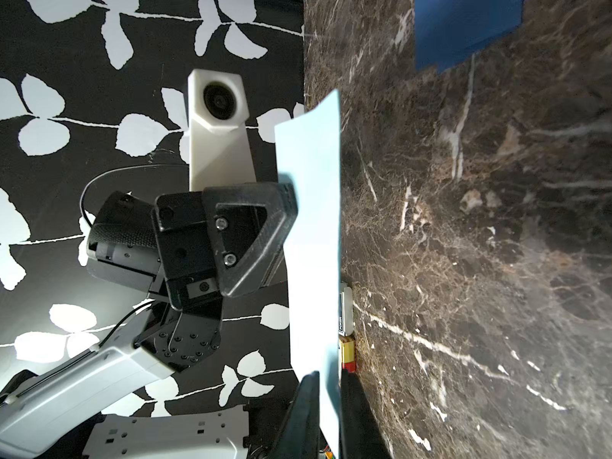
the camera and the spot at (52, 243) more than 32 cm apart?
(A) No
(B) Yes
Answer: (B) Yes
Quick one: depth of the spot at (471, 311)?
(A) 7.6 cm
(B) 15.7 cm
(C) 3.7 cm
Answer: (B) 15.7 cm
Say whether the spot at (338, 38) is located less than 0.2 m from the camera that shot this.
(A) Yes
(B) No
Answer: (B) No
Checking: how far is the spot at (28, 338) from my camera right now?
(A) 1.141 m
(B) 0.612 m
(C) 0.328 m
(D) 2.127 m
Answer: (B) 0.612 m
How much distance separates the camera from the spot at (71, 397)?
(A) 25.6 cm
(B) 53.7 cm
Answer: (A) 25.6 cm
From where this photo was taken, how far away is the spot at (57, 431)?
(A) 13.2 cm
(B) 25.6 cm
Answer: (B) 25.6 cm
